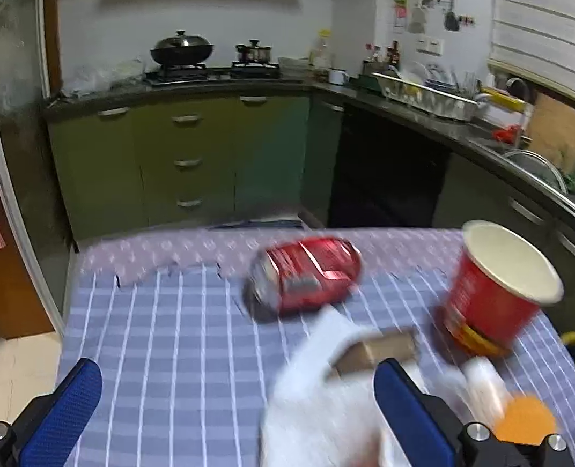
Input: Report the depth value at pixel x=126, y=102. A rough figure will do. Say it as you would aloud.
Output: one hundred twenty-three centimetres
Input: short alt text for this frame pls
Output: Gripper view over a cluttered kitchen table
Input: Distance of the red noodle cup at pixel x=493, y=296 from the lens? A rough figure will do. Say it as you would aloud.
Output: twenty-seven centimetres
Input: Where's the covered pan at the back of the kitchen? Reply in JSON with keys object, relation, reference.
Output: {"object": "covered pan", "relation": "on", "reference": "stove"}
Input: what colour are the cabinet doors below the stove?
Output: The cabinet doors below the stove are dark green.
Input: How much farther into the scene does pixel x=177, y=119 lie than pixel x=319, y=453? A rough figure will do. Say it as you would aloud.
Output: one hundred seventeen centimetres
Input: is the camera less than 40 centimetres away from the blue checked table at pixel x=159, y=403
Output: yes
